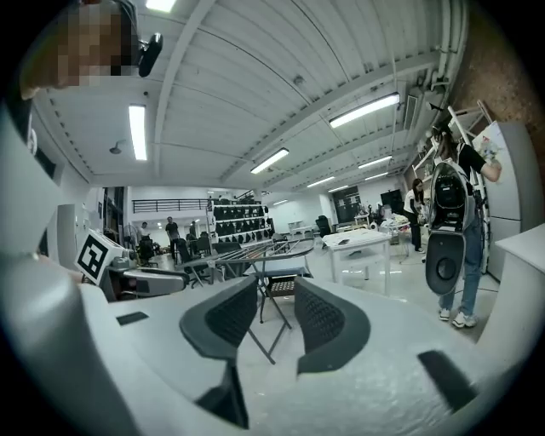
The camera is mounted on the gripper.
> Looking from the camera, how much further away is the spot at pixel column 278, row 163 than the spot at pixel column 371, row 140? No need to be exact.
1.3 m
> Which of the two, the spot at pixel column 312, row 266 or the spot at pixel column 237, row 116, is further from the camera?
the spot at pixel column 312, row 266
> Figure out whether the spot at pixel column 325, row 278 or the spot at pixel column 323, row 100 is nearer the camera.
the spot at pixel column 323, row 100
